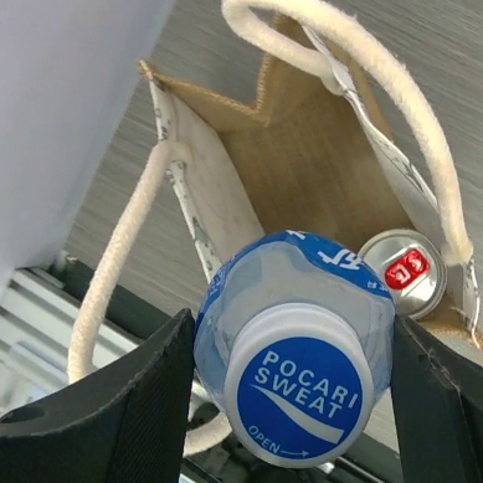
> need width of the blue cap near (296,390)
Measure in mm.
34 mm
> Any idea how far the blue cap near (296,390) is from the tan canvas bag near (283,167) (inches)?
12 in
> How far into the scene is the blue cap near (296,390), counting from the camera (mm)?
112 mm
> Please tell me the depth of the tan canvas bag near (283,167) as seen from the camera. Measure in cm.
40 cm
